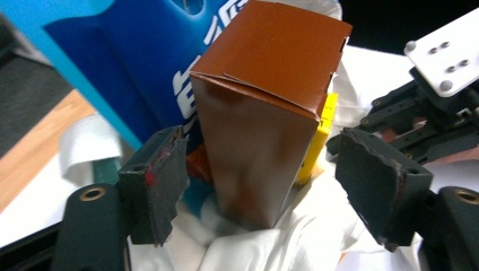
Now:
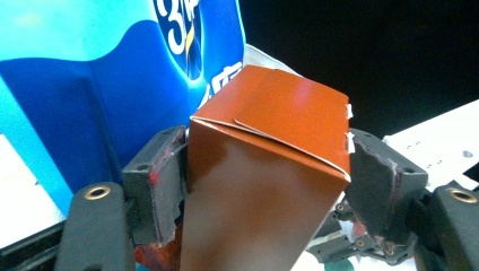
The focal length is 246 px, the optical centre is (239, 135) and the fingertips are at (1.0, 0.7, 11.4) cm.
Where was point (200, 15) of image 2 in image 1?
out of view
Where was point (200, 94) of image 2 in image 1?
[206, 26]
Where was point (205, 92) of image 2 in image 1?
[211, 23]
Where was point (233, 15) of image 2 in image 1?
out of view
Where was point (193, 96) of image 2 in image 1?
[198, 30]
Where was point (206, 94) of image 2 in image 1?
[212, 26]
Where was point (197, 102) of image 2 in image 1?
[203, 35]
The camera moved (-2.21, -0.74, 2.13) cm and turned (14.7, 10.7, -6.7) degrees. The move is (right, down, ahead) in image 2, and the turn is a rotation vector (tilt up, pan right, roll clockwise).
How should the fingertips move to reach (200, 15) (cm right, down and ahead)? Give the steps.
Same point in image 1: out of view, so can't triangulate
Depth by eye ≈ 14.7 cm
Right of the camera = (x − centre x) × depth ÷ focal length = (200 − 239) × 14.7 ÷ 246 = -2.3 cm
Down from the camera = (y − centre y) × depth ÷ focal length = (15 − 135) × 14.7 ÷ 246 = -7.2 cm
From the fingertips = (right, down, depth) − fingertips = (-2.3, -7.2, 14.7) − (1.0, 0.7, 11.4) = (-3.3, -7.9, 3.3) cm
Between the fingers? no
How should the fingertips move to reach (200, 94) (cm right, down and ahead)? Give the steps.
Same point in image 1: (206, 26)
Lens distortion: small
Without the rotation = (206, 26) rotated by (-14.7, -10.7, 6.7) degrees = (171, 87)
Parallax in x = 171 − 200 = -29 px
Pixels from centre = 171 − 239 = -68 px
Depth = (focal length × move right − pixels from centre × move ahead) ÷ parallax = (246 × (-2.21) − (-68) × 2.13) ÷ (-29) = (-543.66 − (-144.84)) ÷ (-29) = -398.82 ÷ (-29) = 13.8 cm
Right of the camera = (x − centre x) × depth ÷ focal length = (200 − 239) × 13.8 ÷ 246 = -2.2 cm
Down from the camera = (y − centre y) × depth ÷ focal length = (94 − 135) × 13.8 ÷ 246 = -2.3 cm
From the fingertips = (right, down, depth) − fingertips = (-2.2, -2.3, 13.8) − (1.0, 0.7, 11.4) = (-3.2, -3.0, 2.4) cm
Between the fingers? no
